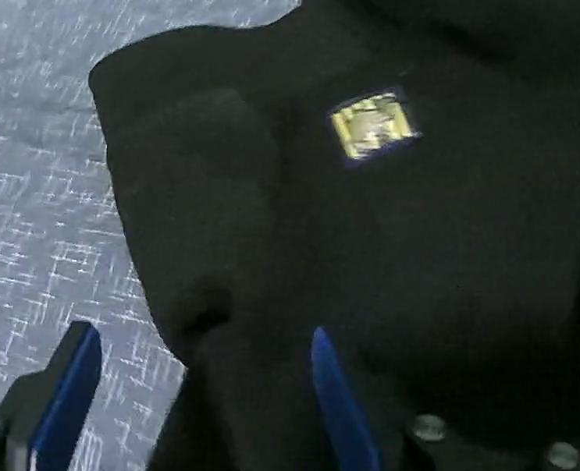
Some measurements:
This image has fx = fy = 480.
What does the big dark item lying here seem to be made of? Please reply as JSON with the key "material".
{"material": "fabric"}
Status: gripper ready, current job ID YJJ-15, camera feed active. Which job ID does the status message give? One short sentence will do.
The job ID is YJJ-15.
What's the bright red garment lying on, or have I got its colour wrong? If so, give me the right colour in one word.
Black
Range to the surface at (101, 392)? In inches, please. Just the number.
7.1
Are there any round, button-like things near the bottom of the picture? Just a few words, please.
Yes, near the bottom right.
